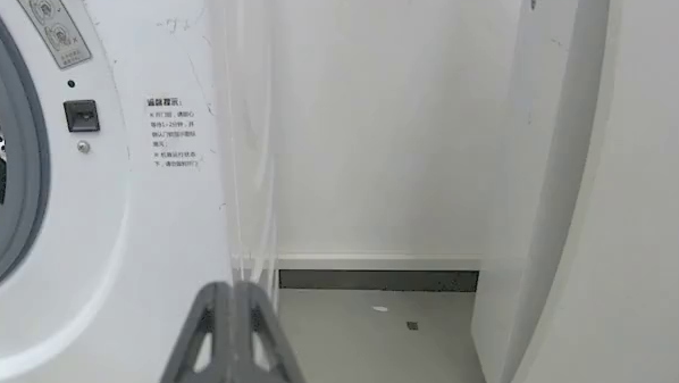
Prompt: Which is at less depth: pixel (631, 377) or pixel (287, 240)? Tell me briefly.
Response: Pixel (631, 377), it seems.

Prompt: If I'm looking through this camera, how far away is pixel (178, 192)? (Unit: centimeters) Answer in a sentence.
Response: It's about 37.6 centimeters away.

Prompt: Looking at this photo, what's the depth of pixel (183, 199)? (Unit: centimeters) Answer in a sentence.
Response: It's 37.8 centimeters away.

Prompt: how about pixel (317, 202), is it farther than 50 centimeters from the camera
True or false?
Response: True.

Prompt: Does the camera see pixel (496, 113) from a shorter distance than pixel (186, 31)? True or false?
Response: False.

